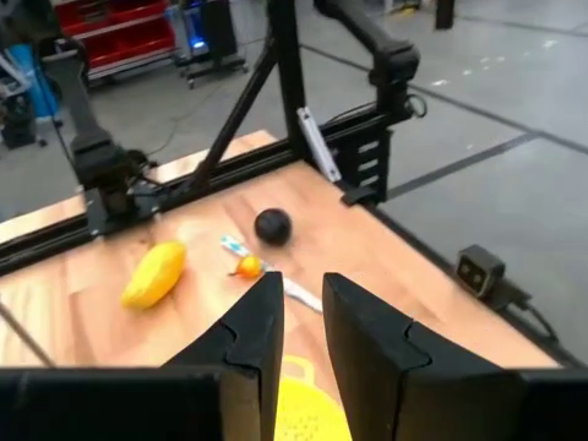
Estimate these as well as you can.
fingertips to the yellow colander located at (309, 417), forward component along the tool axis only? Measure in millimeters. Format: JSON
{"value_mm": 162}
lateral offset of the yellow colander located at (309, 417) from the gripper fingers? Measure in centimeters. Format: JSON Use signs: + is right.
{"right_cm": 2.4}
